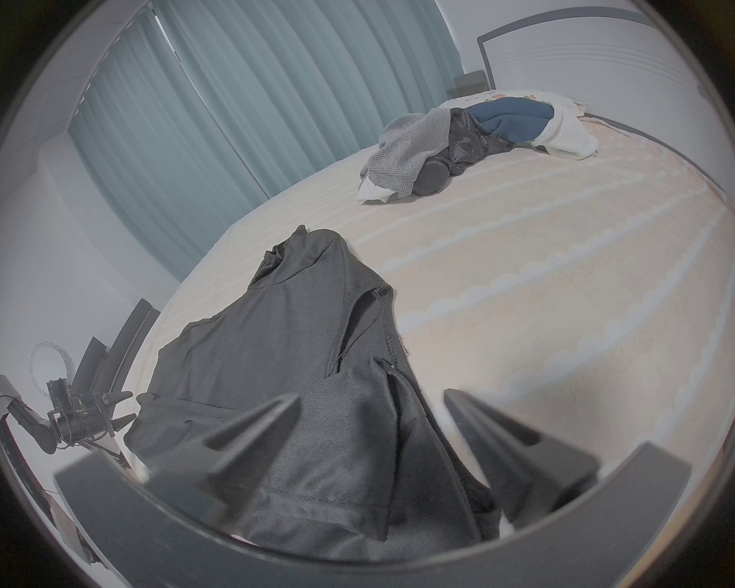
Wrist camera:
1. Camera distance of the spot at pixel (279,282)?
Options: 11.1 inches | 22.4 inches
11.1 inches
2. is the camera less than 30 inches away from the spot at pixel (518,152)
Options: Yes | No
Yes
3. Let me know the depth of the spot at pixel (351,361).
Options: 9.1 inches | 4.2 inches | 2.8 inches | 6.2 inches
6.2 inches
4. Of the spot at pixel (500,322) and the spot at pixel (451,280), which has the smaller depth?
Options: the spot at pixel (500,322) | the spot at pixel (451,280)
the spot at pixel (500,322)
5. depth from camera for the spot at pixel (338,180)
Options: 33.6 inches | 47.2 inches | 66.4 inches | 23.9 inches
23.9 inches
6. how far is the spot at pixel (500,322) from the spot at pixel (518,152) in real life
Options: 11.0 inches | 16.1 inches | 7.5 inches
16.1 inches
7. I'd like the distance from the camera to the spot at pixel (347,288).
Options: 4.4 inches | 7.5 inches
7.5 inches
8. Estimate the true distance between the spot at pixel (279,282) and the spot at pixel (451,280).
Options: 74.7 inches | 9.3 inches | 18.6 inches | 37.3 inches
9.3 inches
